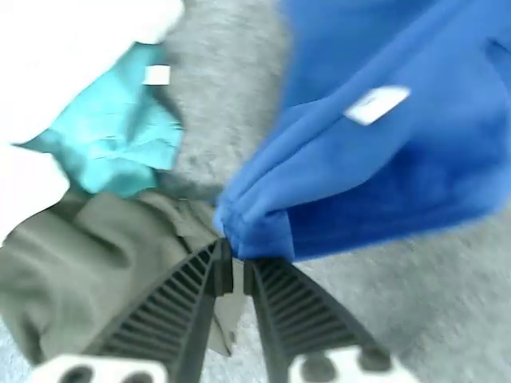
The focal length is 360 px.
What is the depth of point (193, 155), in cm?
27.7
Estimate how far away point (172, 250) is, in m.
0.250
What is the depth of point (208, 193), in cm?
27.7
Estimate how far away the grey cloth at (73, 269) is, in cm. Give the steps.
Actual size ≈ 13.6 cm
Endpoints: (7, 325), (162, 195)
Size in pixels = √((162 − 7)² + (325 − 195)²) = 202 px
Depth = focal length × actual size / size in pixels = 360 × 13.6 / 202 = 24.2 cm
